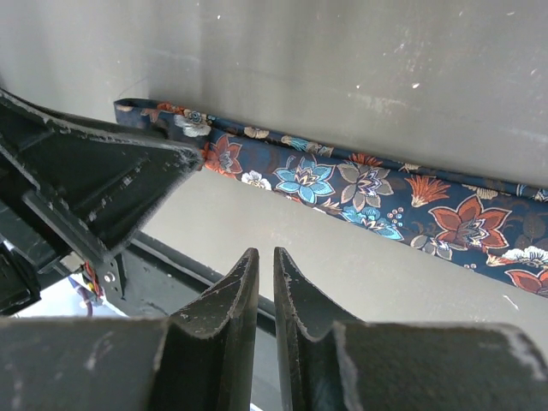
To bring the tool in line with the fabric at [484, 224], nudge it right.
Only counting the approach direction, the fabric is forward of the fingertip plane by 19 millimeters.
